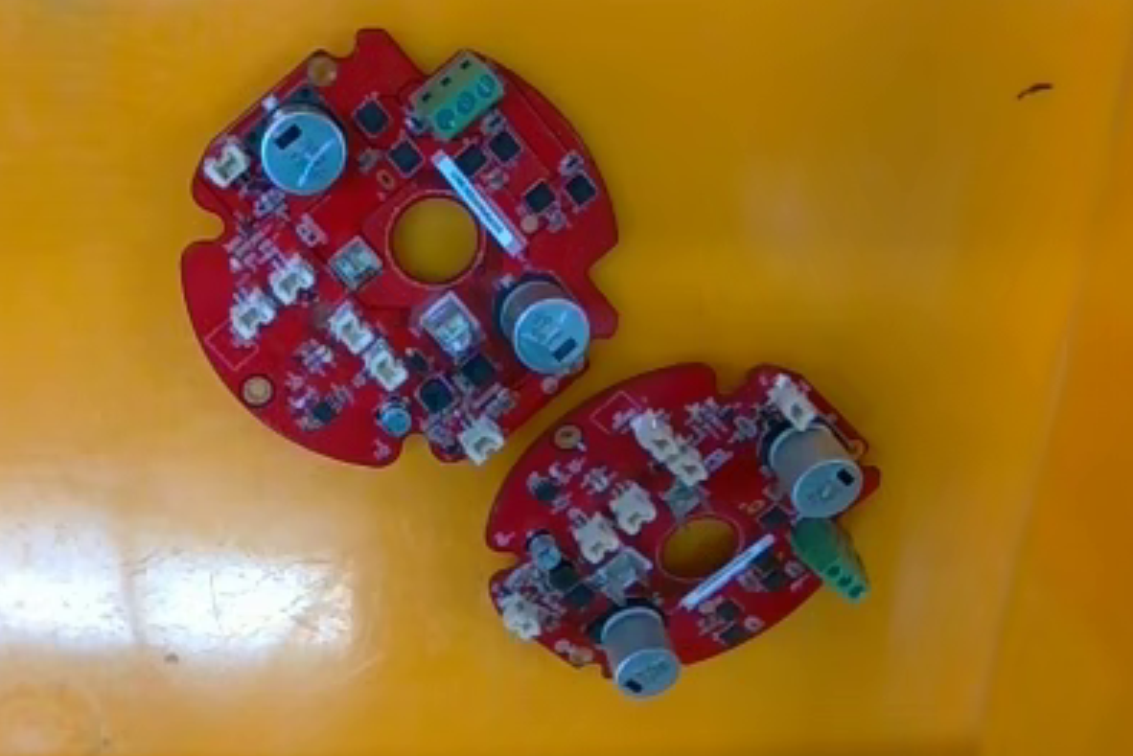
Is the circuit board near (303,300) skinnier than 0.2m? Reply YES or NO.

YES

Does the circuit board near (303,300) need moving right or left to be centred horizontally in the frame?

right

